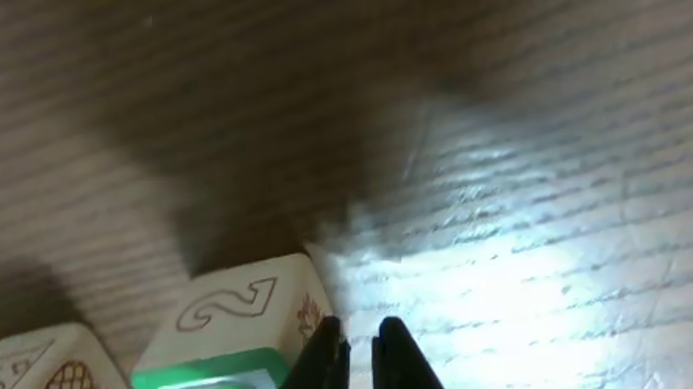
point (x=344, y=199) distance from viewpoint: 10.8 cm
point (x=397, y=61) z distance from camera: 9.4 cm
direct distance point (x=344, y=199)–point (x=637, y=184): 5.9 cm
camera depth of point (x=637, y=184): 10.0 cm
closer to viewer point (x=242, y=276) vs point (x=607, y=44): point (x=607, y=44)
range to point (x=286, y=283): 10.4 cm
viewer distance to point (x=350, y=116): 10.0 cm
